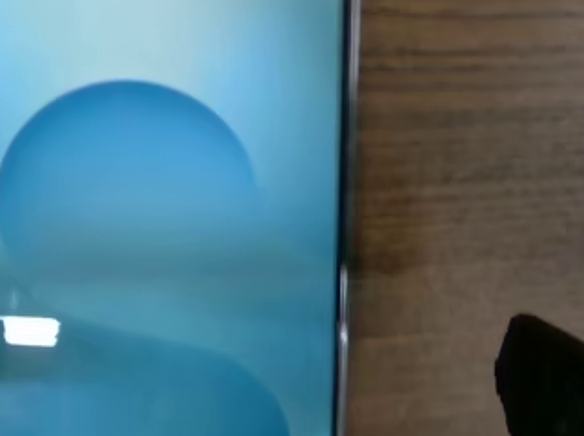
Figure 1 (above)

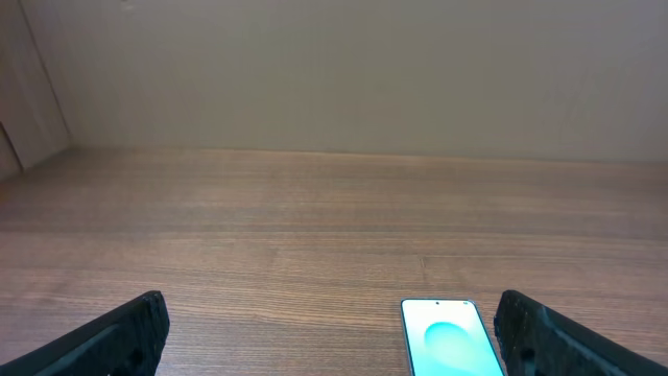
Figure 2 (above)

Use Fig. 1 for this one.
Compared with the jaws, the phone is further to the left in the image.
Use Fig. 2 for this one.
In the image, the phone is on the right.
